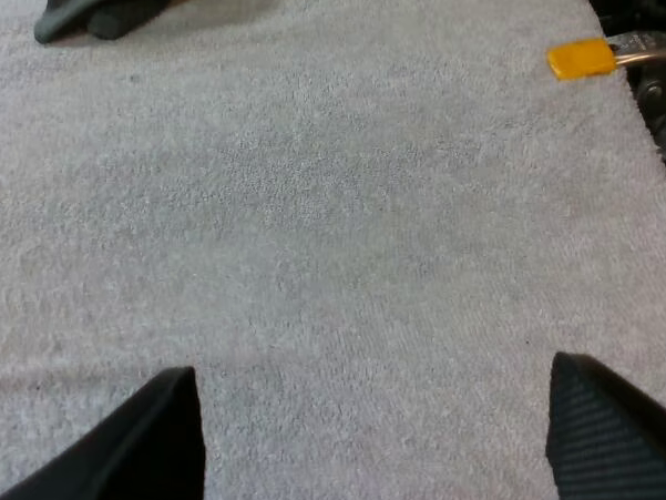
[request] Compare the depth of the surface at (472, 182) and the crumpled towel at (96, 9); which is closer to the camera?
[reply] surface at (472, 182)
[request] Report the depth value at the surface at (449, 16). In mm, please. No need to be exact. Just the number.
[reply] 432
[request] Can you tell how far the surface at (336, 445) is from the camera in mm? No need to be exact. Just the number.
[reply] 266
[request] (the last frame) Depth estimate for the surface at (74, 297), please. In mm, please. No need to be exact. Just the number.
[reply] 333
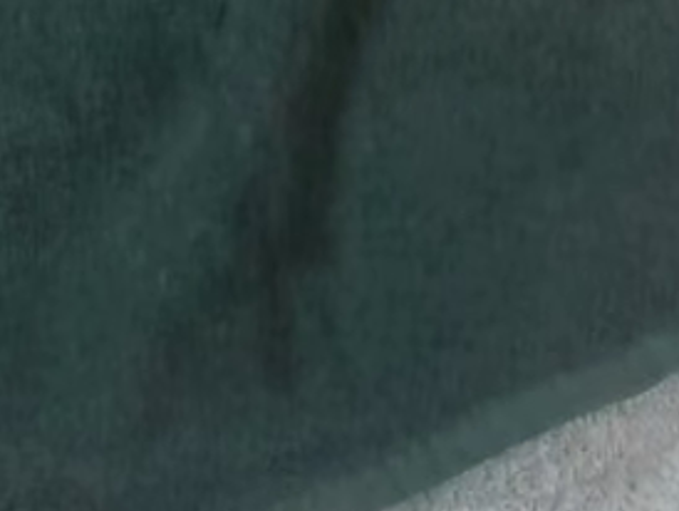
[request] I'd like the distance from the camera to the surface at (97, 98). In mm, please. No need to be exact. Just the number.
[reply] 317
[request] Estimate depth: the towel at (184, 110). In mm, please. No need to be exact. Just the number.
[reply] 320
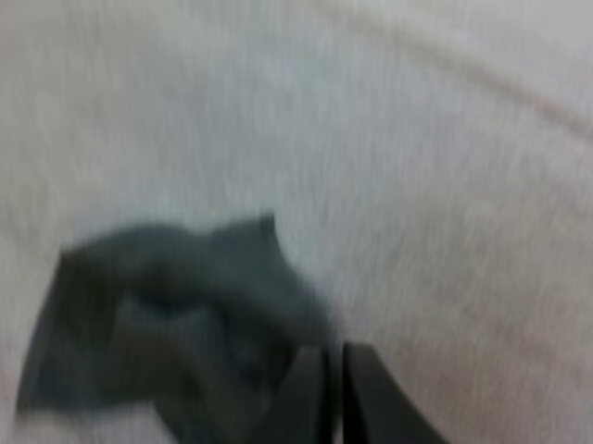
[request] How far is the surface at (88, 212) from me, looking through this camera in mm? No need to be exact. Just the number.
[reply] 414
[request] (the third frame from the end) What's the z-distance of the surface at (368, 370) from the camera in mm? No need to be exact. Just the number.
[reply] 287
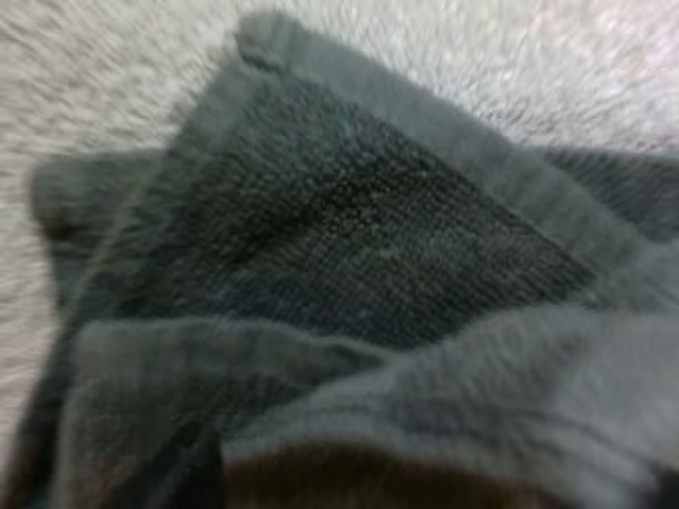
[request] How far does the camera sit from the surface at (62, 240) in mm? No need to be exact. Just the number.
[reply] 112
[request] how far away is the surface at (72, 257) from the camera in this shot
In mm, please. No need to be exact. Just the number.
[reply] 113
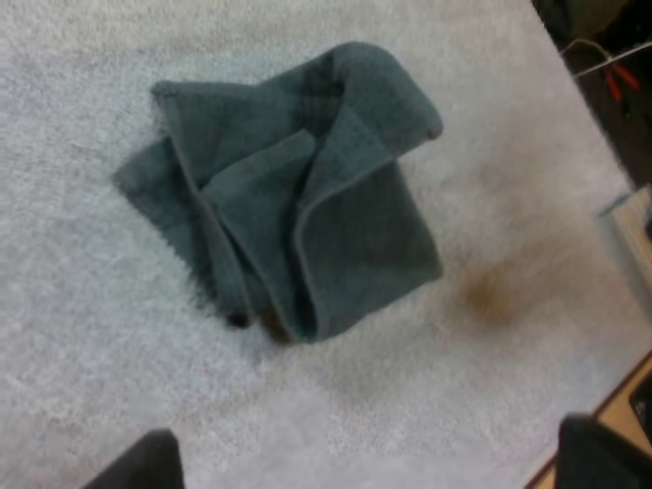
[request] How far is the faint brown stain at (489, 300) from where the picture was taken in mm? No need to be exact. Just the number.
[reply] 377
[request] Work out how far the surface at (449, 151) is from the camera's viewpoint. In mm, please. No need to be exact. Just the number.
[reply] 399
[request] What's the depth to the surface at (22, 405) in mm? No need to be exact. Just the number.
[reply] 216
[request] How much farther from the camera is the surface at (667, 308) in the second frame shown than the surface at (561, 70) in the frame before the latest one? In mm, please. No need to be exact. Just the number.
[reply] 217
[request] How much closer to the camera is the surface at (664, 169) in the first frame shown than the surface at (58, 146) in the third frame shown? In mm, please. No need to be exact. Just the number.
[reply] 92
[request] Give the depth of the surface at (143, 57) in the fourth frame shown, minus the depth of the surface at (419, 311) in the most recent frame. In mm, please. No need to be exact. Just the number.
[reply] -223
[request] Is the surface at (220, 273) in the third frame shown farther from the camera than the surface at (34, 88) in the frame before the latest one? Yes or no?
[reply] Yes
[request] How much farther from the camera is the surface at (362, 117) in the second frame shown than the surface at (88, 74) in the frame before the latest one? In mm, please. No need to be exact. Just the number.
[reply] 214
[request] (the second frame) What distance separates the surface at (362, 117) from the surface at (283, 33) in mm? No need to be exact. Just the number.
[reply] 25
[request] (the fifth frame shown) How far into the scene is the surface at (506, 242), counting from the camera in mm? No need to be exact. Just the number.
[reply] 403
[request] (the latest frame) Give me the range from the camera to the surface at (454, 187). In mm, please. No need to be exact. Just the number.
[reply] 391
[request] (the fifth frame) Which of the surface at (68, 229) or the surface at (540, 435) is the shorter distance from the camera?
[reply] surface at (68, 229)
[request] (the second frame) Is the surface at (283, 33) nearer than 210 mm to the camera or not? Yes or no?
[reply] No
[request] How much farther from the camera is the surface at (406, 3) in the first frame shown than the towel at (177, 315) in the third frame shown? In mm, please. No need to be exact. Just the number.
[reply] 84
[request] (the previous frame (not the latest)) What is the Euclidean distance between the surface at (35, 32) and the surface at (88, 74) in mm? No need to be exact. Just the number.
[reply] 11
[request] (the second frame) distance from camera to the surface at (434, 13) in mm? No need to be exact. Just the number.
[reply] 342
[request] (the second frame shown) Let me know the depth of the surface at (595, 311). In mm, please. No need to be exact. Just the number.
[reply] 336
